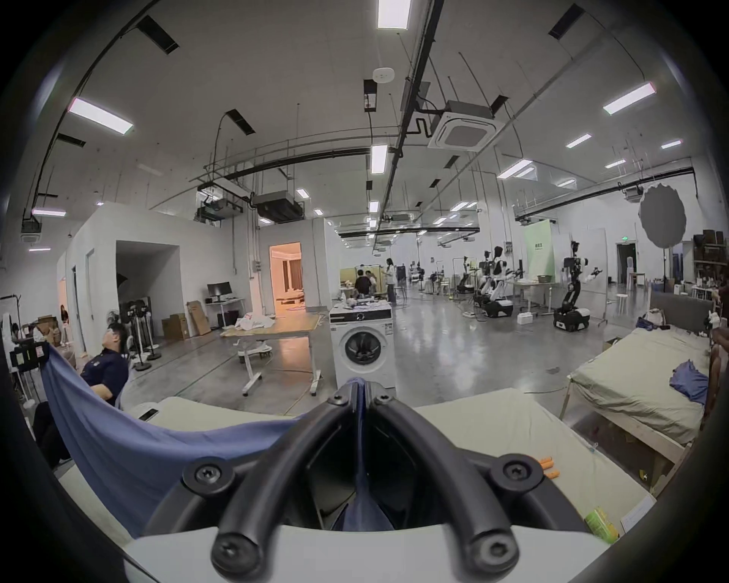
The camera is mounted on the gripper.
Is the surface at (433, 236) in excess of 20 m from the lens? Write 1 for yes and 0 for no.

0

Is the surface at (262, 327) in excess of 0.86 m from the lens? Write 1 for yes and 0 for no.

1

Is the surface at (491, 262) in excess of 3 m from the lens? Write 1 for yes and 0 for no.

1

Is the surface at (394, 109) in excess of 8 m from the lens? Write 1 for yes and 0 for no.

0

Is the surface at (375, 361) in excess of 4 m from the lens? Write 1 for yes and 0 for no.

0

Is the surface at (490, 178) in excess of 4 m from the lens? Write 1 for yes and 0 for no.

1

What's the distance to the surface at (294, 356) from the camera position? Round it.

About 3.2 m

how far the surface at (262, 327) from the surface at (433, 236)
Round it.

About 7.5 m

